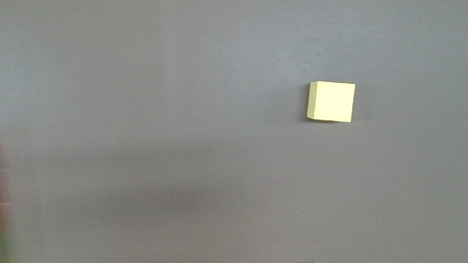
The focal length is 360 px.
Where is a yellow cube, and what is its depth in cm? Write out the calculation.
Location: (330, 98)
Opposite edges: (329, 121), (332, 82)
Size in the image = sqrt((332 - 329)**2 + (121 - 82)**2) = 39 px
True size ~ 6.3 cm
Distance from the camera = focal length * true size / size in the image = 360 * 6.3 / 39 = 58.2 cm
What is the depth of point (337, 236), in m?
0.673
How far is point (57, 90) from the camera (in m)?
0.669
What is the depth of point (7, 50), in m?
0.666
